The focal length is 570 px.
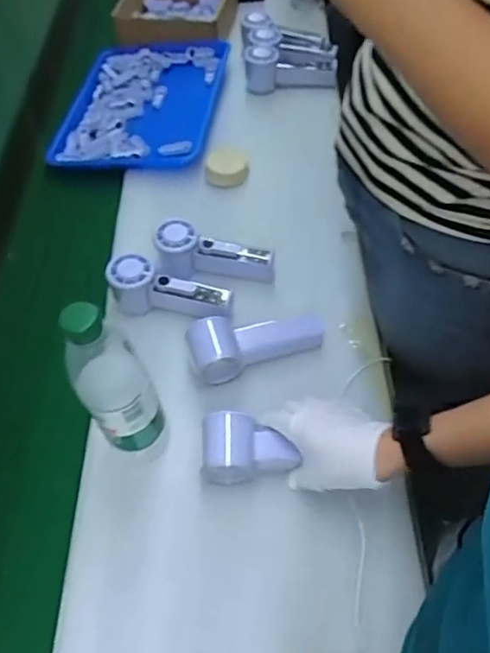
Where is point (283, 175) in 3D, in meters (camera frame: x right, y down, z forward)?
(0.069, -0.267, 1.007)

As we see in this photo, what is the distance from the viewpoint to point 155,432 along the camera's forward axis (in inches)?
22.23

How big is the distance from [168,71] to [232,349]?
662 mm

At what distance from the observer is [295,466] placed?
0.555 meters

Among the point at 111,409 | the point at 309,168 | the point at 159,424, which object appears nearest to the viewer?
the point at 111,409

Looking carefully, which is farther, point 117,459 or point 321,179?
point 321,179

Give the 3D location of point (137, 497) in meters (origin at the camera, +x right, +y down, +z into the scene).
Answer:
(-0.111, 0.177, 0.590)

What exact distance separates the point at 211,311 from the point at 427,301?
25.7 cm

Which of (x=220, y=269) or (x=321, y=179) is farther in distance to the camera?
(x=321, y=179)

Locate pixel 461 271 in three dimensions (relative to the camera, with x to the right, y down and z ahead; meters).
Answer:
(0.192, -0.049, 0.501)

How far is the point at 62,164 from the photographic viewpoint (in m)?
0.888

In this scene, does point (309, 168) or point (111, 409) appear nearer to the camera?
point (111, 409)

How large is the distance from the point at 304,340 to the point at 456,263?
0.200 m

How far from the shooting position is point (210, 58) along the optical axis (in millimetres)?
1028

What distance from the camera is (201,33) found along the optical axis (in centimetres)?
107.7

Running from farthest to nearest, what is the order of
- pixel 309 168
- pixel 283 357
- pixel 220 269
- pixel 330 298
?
pixel 330 298 → pixel 309 168 → pixel 220 269 → pixel 283 357

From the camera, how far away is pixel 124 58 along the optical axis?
105.4 cm

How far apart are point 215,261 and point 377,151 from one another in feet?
0.919

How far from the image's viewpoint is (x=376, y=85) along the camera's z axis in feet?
1.596

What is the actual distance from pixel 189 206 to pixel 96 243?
0.598 ft

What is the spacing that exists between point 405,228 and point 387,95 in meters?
0.114

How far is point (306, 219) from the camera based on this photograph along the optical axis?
40.98 inches

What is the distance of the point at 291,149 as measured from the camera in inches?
39.77
